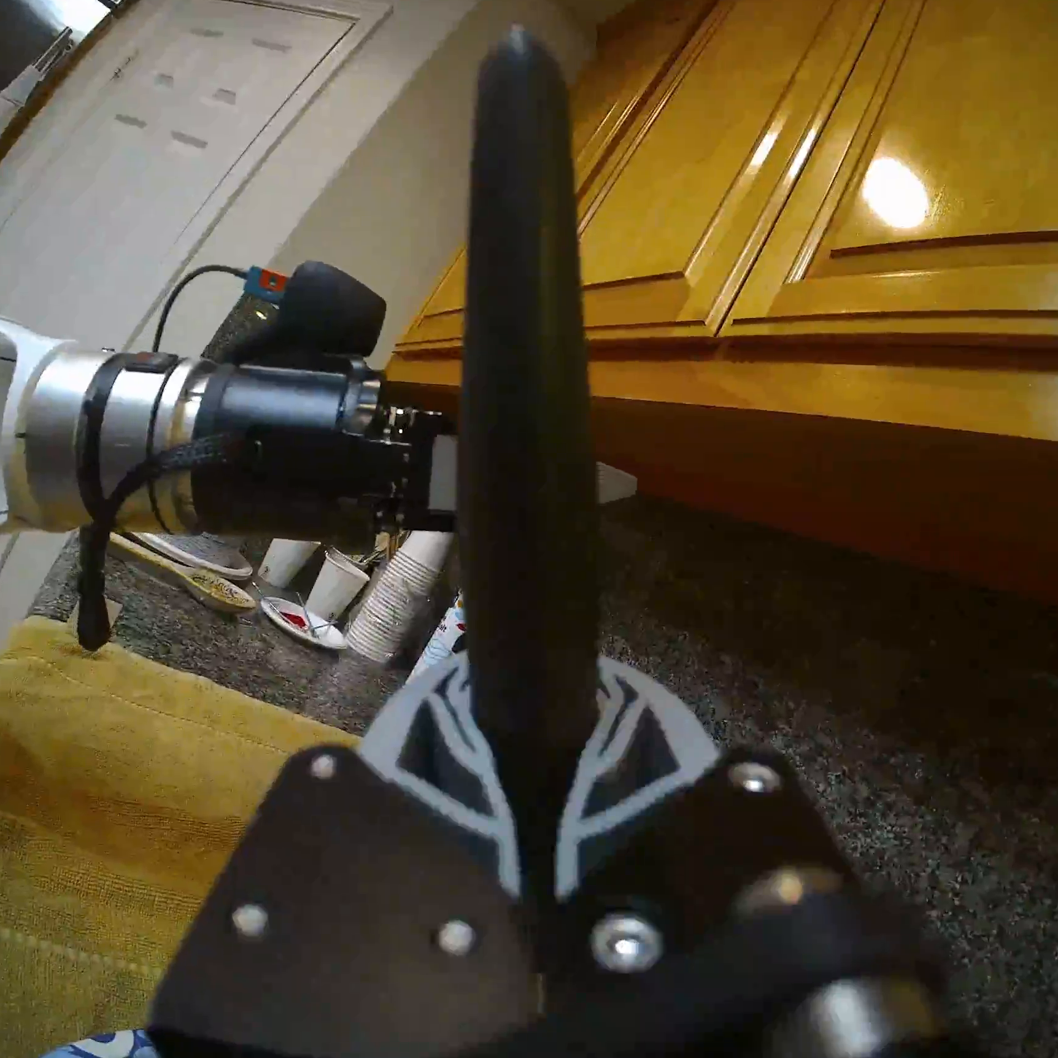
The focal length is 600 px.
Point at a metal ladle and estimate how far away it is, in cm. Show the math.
Pixel: (521, 393)
Edge pixels: (459, 468), (595, 460)
Apparent size = sqrt((595 - 459)^2 + (468 - 460)^2) = 136 px
Real size: about 1.9 cm
Distance from the camera = focal length * real size / apparent size = 600 * 1.9 / 136 = 8.4 cm
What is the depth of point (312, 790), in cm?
7.3
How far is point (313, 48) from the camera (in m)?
1.241
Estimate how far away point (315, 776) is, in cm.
7.6
